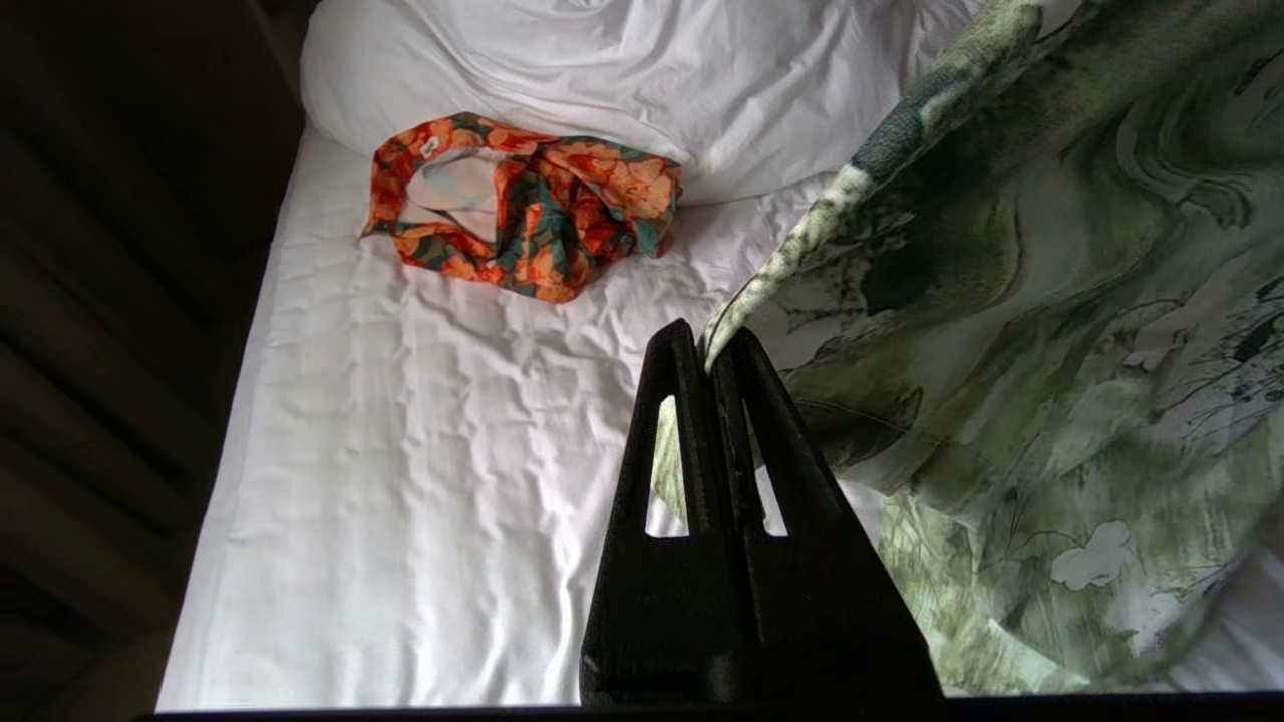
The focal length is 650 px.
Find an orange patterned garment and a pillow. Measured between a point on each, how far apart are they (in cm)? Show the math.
Orange patterned garment: pixel (510, 207), depth ≈ 78.8 cm
Pillow: pixel (742, 86), depth ≈ 81.6 cm
Gap in the image plane ≈ 33.1 cm
Depth gap = 81.6 − 78.8 = 2.8 cm
Total distance = √(gap in the image plane² + depth gap²) = √(33.1² + 2.8²) = 33.2 cm
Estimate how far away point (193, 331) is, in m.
1.531
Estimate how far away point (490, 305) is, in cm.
81.5
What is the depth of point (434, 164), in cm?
89.1
